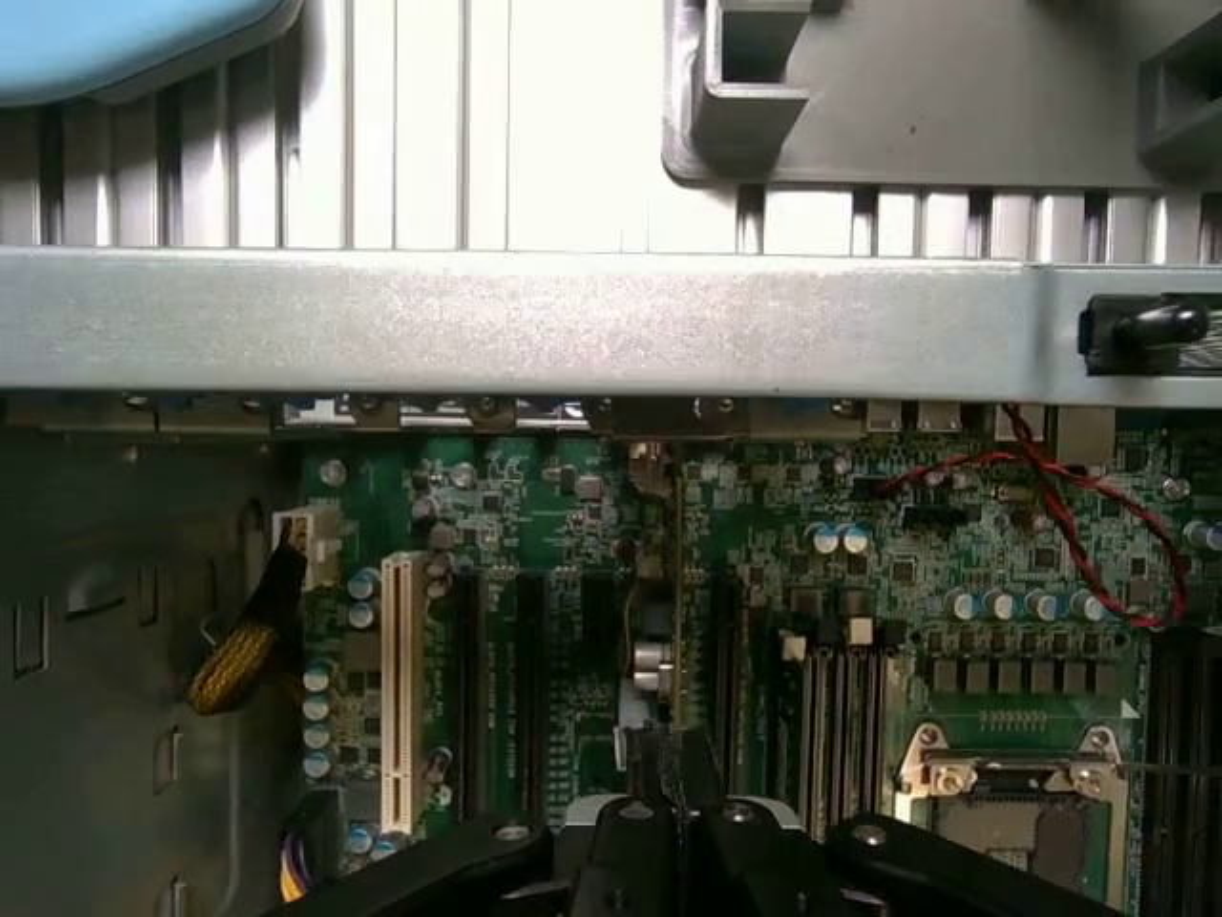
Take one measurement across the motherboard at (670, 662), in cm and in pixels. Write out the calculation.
Real size ≈ 27.4 cm
Edge pixels: (306, 662), (1150, 662)
Size in pixels = 1150 - 306 = 844 px
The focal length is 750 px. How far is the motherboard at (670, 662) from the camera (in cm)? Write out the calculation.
Distance from the camera = focal length × real size / size in pixels = 750 × 27.4 / 844 = 24.3 cm
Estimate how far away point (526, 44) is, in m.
0.248
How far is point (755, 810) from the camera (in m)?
0.106
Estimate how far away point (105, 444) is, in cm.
15.8
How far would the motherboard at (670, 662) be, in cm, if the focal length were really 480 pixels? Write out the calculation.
Distance from the camera = focal length × real size / size in pixels = 480 × 27.4 / 844 = 15.6 cm
